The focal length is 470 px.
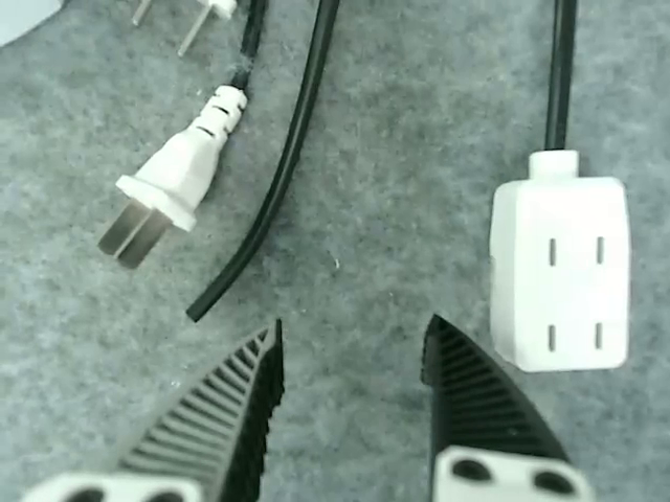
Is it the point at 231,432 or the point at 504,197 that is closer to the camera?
the point at 231,432

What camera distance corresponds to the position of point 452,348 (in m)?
0.10

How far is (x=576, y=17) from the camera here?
0.12m

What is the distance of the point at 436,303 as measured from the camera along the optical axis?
4.96 inches

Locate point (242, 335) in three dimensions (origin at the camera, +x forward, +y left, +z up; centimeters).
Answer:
(12.2, 2.1, -2.3)

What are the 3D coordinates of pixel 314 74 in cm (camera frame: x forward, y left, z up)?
(11.4, 0.2, 4.1)

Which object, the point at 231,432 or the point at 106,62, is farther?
the point at 106,62

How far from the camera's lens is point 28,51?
4.32 inches

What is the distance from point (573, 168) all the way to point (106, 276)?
0.11m

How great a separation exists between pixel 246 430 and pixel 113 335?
5.2cm

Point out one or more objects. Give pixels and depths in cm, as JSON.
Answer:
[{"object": "white outlet socket", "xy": [560, 273], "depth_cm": 10.6}, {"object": "loose white plug", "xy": [173, 177], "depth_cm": 10.4}]

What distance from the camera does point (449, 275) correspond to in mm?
125

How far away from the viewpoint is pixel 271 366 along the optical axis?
105 mm

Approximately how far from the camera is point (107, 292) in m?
0.12

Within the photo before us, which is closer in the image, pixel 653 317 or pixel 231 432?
pixel 231 432

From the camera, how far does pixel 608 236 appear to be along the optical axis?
105 millimetres

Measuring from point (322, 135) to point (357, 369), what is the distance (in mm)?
61

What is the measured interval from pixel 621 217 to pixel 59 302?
5.21 inches
